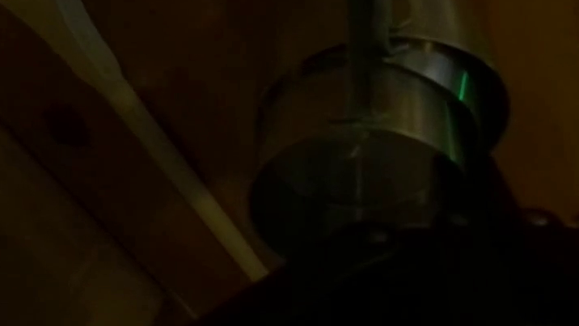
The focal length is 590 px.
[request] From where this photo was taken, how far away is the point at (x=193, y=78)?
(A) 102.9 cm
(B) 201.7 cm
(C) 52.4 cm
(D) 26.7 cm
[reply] D
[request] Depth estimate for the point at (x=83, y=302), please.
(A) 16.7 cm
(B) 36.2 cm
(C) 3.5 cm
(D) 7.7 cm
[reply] B
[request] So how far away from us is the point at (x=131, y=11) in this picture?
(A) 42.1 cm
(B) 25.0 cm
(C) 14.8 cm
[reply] B
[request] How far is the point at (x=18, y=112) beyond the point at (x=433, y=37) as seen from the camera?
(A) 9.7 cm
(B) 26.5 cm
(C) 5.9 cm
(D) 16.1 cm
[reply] D
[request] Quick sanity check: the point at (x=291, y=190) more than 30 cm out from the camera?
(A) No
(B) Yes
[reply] A
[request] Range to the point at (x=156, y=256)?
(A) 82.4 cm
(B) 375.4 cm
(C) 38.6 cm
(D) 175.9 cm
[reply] C
